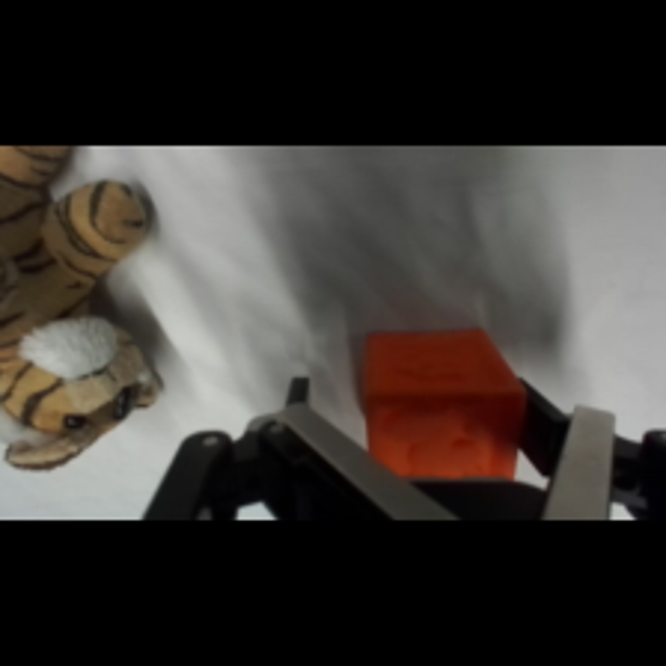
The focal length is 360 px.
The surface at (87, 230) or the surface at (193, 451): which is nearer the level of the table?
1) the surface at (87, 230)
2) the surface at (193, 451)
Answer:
1
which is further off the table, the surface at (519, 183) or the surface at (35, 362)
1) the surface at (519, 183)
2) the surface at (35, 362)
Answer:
2
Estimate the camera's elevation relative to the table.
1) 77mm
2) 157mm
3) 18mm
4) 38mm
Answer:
2
